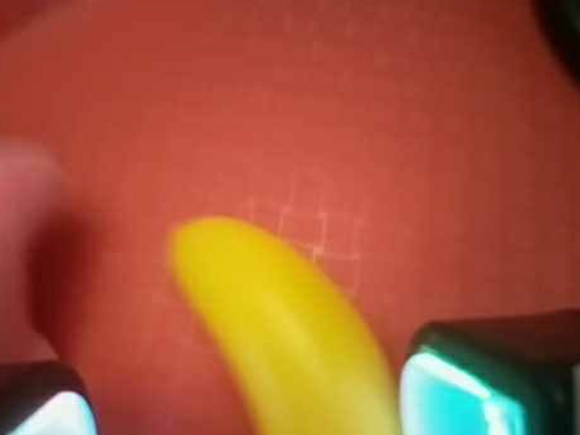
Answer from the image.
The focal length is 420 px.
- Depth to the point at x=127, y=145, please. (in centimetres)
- 10.7 centimetres
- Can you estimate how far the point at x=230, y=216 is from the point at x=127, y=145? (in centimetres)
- 3.4 centimetres
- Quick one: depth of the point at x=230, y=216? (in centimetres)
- 10.2 centimetres
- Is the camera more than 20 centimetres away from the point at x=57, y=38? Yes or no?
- No
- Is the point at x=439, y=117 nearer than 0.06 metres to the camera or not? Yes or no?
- No
